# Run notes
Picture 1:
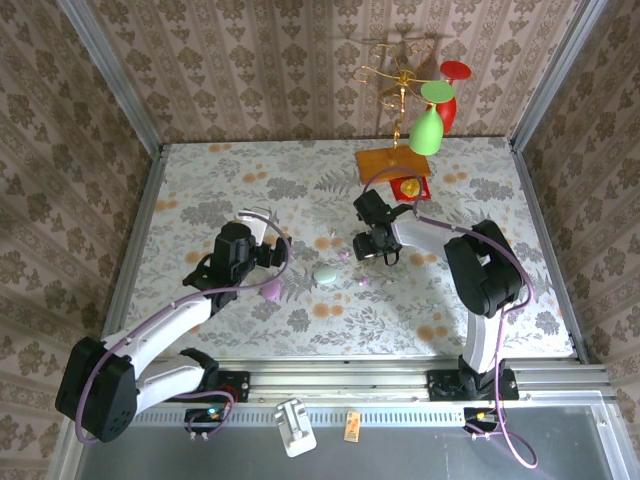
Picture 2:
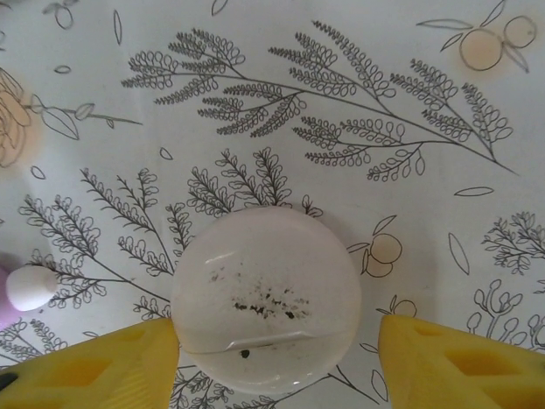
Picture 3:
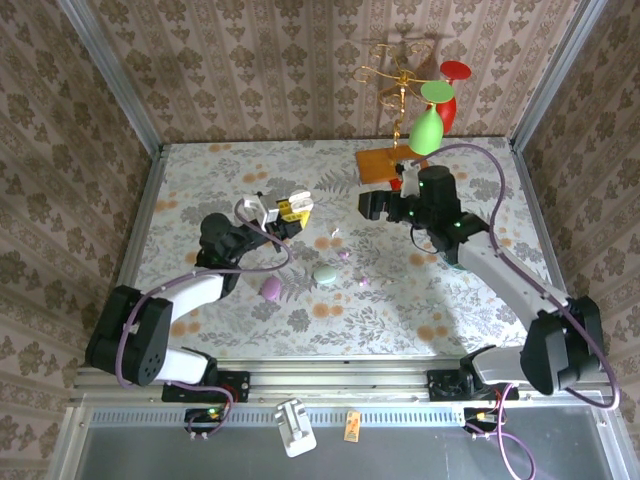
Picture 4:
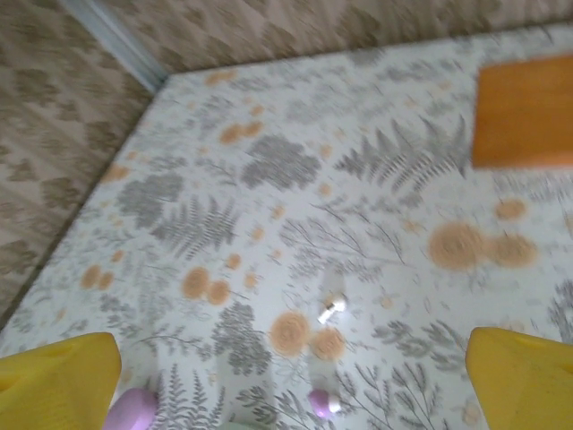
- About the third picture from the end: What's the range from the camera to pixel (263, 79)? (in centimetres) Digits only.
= 9.3
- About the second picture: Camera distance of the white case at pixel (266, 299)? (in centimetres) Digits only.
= 8.2
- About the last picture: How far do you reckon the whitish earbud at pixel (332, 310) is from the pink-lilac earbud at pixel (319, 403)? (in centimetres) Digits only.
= 7.8
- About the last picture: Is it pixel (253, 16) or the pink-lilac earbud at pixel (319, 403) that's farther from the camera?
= pixel (253, 16)
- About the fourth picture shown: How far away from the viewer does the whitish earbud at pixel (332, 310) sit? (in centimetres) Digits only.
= 32.0
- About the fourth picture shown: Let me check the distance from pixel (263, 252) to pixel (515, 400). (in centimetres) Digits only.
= 33.5
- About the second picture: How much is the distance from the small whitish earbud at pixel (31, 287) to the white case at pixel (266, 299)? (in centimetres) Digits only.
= 6.7
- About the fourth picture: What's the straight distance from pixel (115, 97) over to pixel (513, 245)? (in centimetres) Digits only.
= 77.2
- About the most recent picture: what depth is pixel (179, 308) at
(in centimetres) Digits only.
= 41.8
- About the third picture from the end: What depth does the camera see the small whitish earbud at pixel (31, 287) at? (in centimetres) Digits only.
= 9.4
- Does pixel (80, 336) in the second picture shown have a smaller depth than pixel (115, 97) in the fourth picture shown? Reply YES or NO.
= YES
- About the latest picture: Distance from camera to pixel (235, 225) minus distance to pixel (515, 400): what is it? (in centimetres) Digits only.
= 36.6
